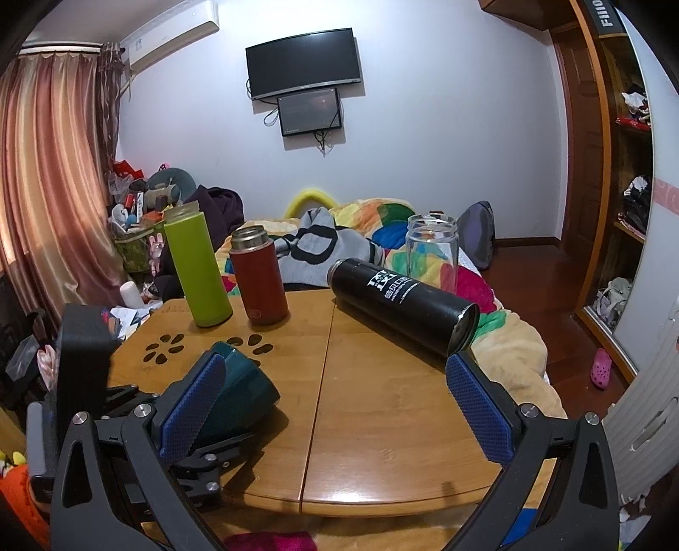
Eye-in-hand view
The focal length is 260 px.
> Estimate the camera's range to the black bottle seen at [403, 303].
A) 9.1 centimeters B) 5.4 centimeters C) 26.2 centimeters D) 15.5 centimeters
C) 26.2 centimeters
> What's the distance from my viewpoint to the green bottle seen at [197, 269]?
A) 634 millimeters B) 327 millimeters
B) 327 millimeters
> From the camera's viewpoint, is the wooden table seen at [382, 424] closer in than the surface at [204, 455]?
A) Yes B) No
B) No
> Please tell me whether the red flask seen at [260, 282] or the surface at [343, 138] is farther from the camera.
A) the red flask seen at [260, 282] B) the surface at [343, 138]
B) the surface at [343, 138]
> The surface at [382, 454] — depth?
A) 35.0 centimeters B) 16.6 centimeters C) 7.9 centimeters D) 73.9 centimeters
B) 16.6 centimeters
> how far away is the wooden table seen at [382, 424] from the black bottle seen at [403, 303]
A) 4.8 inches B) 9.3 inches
A) 4.8 inches
